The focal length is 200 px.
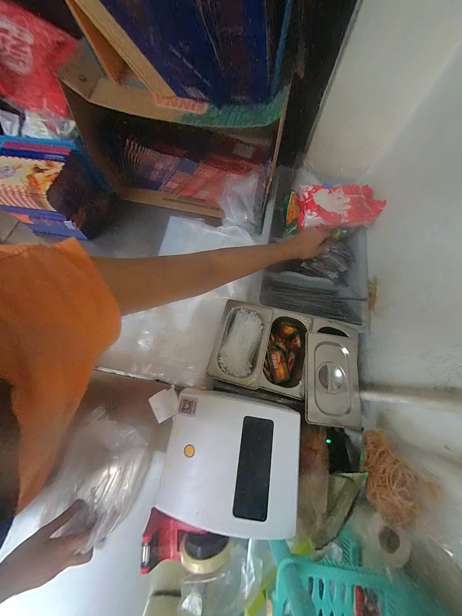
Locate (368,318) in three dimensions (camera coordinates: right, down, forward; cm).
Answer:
(32.3, 2.4, 47.9)

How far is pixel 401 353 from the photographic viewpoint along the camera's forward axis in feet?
1.277

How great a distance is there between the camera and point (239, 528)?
0.927ft

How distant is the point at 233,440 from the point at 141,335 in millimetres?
322

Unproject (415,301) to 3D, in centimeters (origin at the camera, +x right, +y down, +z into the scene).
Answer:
(36.0, -1.2, 39.7)

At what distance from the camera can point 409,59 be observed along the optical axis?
43.6cm

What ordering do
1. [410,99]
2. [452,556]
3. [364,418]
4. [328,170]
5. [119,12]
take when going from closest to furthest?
[452,556]
[119,12]
[364,418]
[410,99]
[328,170]

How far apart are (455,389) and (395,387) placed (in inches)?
3.96

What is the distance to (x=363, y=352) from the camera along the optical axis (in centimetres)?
47.8

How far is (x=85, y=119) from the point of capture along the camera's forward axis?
0.470 m

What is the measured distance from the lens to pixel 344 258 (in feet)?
1.786

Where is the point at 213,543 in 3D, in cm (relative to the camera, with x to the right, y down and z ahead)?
(-3.0, 40.1, 34.7)

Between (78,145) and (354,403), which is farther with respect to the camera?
(78,145)

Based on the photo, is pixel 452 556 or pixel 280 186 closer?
pixel 452 556

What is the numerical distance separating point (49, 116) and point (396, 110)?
0.830 m

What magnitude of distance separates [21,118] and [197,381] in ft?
2.448

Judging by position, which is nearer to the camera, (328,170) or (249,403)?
(249,403)

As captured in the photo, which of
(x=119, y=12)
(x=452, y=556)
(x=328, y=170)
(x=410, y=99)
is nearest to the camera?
(x=452, y=556)

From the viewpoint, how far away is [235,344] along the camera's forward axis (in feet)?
1.521

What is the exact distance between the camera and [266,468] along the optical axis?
1.020ft

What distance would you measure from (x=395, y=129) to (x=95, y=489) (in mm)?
1115

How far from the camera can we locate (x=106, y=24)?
32.0 centimetres

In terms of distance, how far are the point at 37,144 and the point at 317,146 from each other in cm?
74.6
